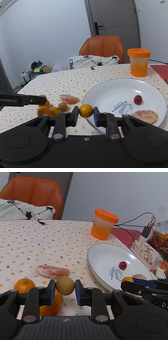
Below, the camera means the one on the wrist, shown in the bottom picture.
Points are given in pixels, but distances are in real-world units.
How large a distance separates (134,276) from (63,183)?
1.717 meters

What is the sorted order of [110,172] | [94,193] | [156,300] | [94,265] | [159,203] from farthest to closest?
[94,193], [110,172], [159,203], [94,265], [156,300]

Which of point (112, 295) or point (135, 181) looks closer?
point (112, 295)

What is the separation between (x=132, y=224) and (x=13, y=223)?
93.7 cm

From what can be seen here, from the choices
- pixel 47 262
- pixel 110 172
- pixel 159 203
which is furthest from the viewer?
pixel 110 172

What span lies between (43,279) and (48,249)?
112 millimetres

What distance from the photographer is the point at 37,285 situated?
0.741 ft

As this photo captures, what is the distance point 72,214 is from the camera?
5.496 ft

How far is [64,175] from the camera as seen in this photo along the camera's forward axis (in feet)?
4.837

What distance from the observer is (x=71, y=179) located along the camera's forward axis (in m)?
1.571

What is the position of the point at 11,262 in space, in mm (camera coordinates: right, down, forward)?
(-165, 15, 246)

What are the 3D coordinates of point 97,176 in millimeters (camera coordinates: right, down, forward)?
(190, -904, 1197)

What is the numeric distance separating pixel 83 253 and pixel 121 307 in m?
0.304

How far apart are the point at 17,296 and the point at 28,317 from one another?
1.35 inches

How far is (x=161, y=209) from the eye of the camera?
764 millimetres

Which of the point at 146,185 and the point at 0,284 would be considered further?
the point at 146,185

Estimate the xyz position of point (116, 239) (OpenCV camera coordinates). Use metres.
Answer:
(0.154, -0.077, 0.553)

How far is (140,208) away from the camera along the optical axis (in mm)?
910

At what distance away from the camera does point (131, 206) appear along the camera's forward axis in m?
0.977

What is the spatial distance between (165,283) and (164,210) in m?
0.822

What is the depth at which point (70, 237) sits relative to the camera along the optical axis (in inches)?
16.85

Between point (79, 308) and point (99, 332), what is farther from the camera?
point (79, 308)

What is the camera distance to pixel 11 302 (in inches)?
2.75
